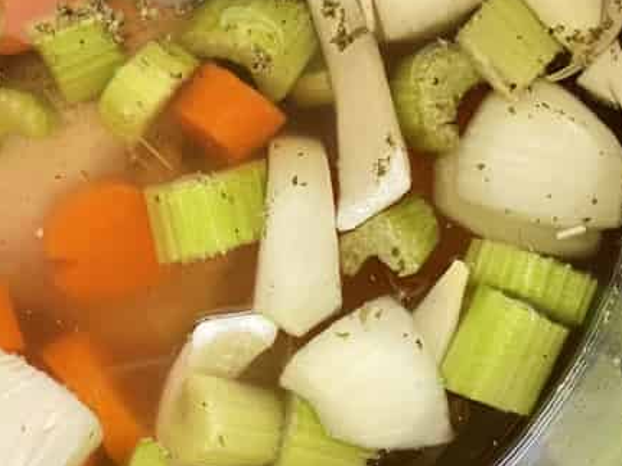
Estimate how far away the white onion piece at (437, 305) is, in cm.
31.8
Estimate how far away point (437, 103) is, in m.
0.33
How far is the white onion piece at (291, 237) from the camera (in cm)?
32.1
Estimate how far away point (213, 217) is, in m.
0.32
